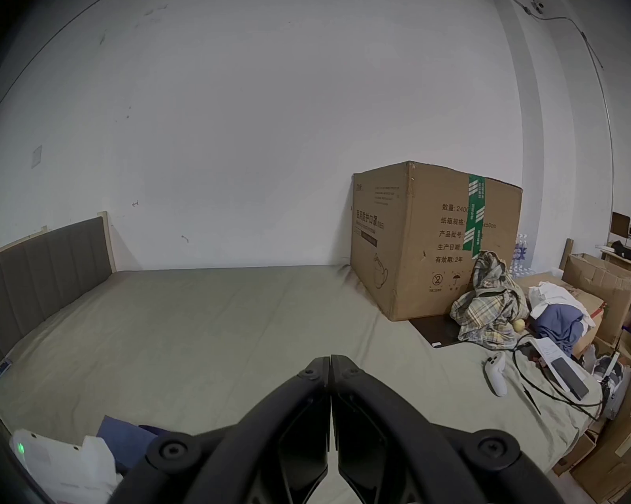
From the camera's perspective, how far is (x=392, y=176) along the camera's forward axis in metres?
0.666

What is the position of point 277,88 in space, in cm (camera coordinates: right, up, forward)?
(-21.3, 85.8, 97.2)

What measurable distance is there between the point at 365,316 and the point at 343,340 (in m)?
0.151

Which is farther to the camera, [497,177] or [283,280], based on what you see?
[497,177]

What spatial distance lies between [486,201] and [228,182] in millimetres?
1148

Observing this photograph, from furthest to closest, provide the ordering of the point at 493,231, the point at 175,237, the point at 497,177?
1. the point at 497,177
2. the point at 175,237
3. the point at 493,231

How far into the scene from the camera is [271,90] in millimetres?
972

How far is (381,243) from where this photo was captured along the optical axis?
30.75 inches

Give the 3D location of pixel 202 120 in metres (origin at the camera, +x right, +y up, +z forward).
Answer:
(-0.612, 0.696, 0.977)

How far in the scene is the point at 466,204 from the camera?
0.591 m

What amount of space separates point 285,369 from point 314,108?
115.9 centimetres

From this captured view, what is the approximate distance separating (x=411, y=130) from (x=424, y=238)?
0.842m

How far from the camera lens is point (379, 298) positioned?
784mm

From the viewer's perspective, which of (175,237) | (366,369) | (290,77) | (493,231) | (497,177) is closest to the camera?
(366,369)

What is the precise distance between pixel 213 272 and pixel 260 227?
0.342m

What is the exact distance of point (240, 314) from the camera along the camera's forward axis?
71.1 centimetres

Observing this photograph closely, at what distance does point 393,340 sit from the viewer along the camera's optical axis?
57.8cm

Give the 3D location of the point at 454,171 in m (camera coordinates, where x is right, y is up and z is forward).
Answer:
(0.414, 0.249, 0.565)

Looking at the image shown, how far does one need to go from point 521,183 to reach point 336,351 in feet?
6.330

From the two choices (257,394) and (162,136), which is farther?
(162,136)

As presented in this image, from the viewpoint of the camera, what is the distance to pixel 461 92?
3.351 ft

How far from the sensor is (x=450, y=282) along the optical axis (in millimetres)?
658

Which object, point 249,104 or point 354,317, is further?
point 249,104
